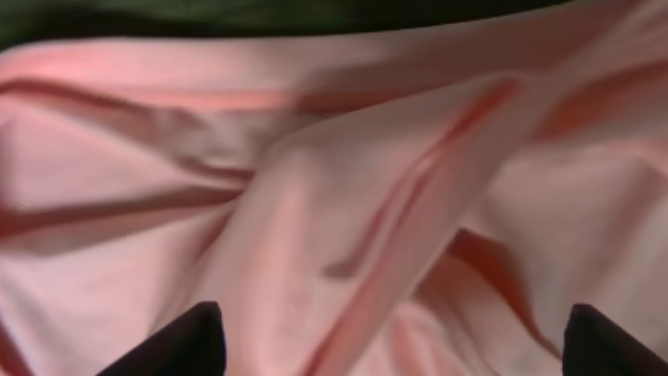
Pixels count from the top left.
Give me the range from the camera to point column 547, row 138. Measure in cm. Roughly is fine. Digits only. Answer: 15
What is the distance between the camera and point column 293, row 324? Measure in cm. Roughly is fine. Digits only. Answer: 16
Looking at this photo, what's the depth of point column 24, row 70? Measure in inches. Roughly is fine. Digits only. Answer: 6
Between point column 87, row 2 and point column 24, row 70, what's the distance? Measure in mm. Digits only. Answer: 26
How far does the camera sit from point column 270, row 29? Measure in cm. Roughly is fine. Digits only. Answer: 16
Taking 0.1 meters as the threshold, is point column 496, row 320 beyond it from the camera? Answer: Yes
